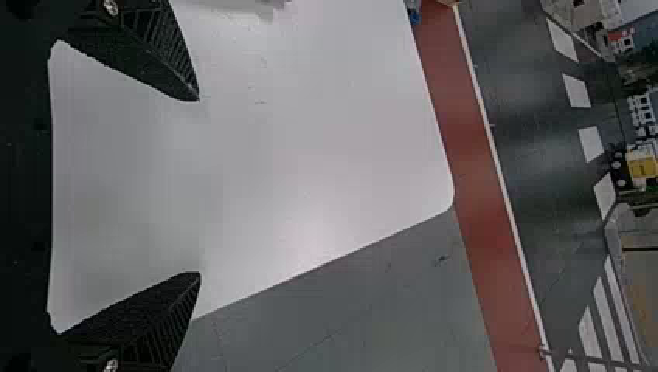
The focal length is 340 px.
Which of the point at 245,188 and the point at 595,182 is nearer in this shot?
the point at 245,188

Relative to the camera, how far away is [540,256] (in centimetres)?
297.8

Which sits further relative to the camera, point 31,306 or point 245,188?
point 245,188

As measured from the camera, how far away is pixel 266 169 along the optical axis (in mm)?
255

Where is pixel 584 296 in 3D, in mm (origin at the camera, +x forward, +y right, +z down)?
(3599, 2699, 1213)

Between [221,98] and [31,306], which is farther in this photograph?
[221,98]

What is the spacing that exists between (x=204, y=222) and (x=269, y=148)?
77 mm

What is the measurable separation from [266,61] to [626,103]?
12.672 m

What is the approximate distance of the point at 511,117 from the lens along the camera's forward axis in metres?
3.188

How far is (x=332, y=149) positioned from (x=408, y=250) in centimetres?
151.3

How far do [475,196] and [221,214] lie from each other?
7.854ft

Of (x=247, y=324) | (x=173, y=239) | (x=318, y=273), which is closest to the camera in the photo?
(x=173, y=239)

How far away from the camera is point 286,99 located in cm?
28.2

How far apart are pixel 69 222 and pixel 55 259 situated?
1.9cm

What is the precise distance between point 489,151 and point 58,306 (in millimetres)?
2910

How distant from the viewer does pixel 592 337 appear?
3479 mm

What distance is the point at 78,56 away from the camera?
0.186 m

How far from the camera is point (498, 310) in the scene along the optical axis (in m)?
2.261

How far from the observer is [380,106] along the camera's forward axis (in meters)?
0.372

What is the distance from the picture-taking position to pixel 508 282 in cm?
244.9

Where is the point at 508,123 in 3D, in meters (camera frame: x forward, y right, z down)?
(3.108, 1.615, -0.570)

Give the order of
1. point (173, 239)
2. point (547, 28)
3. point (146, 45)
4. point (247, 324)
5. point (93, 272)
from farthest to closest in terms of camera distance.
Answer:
point (547, 28), point (247, 324), point (173, 239), point (93, 272), point (146, 45)

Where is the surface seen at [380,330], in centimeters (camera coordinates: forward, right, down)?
(148.8, 20.8, 64.9)
